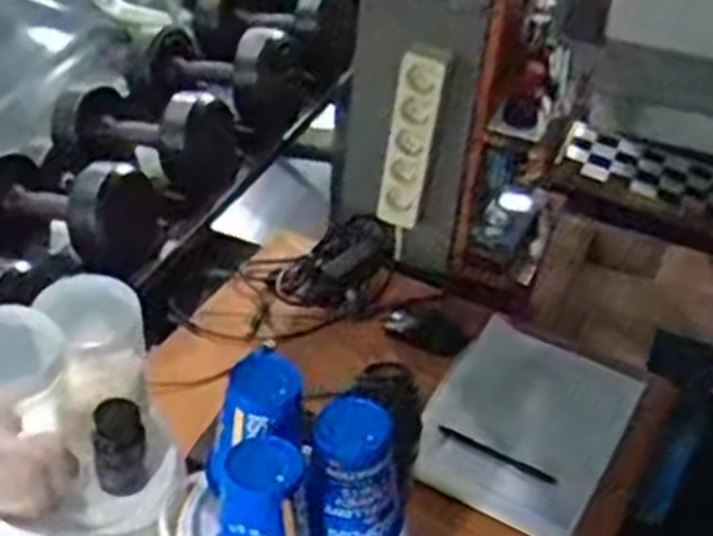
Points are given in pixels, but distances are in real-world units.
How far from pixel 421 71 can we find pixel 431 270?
1.159 feet

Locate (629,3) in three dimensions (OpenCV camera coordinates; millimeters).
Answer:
(557, -538, 2184)

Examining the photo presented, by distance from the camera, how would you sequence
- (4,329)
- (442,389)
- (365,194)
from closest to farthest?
(4,329), (442,389), (365,194)

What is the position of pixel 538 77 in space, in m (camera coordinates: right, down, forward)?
(0.261, -0.273, 1.519)

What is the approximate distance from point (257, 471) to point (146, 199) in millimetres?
779

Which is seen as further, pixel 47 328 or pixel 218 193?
pixel 218 193

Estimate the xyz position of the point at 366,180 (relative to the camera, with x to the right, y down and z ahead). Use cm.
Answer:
(1.3, -12.9, 151.6)

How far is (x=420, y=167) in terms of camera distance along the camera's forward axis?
1501 millimetres

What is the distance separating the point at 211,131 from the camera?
1.532 meters

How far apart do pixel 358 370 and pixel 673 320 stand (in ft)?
3.837

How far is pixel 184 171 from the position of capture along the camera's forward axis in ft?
5.066

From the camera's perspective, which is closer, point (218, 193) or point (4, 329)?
point (4, 329)

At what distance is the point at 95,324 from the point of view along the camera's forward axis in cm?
86.2

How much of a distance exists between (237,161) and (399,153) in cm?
27.0

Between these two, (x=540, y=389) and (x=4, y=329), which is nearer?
(x=4, y=329)

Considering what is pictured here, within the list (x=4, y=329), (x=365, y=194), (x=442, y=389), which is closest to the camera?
(x=4, y=329)

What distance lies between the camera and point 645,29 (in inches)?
88.82

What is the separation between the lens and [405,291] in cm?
154.0

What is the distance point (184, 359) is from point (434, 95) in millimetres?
499

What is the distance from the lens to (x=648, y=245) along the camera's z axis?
7.706ft

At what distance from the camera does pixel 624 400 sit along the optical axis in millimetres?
1358

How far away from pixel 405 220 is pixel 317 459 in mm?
827

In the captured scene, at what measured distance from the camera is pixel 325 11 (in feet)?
7.129
